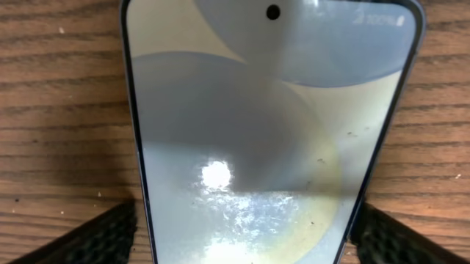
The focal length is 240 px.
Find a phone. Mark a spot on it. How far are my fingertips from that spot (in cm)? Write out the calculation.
Where the fingertips would meet: at (233, 216), depth ≈ 9.5 cm
Phone: at (266, 79), depth ≈ 6.5 cm
Ahead = object depth - fingertip depth = 6.5 - 9.5 = -3.0 cm
Right of the fingertips ≈ 1.0 cm
Down from the fingertips ≈ -4.8 cm
Straight-line distance = sqrt(ahead^2 + right^2 + down^2) = sqrt((-3.0)^2 + 1.0^2 + (-4.8)^2) = 5.7 cm
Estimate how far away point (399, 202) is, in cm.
9.4
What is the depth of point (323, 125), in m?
0.071
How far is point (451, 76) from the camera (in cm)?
7.2
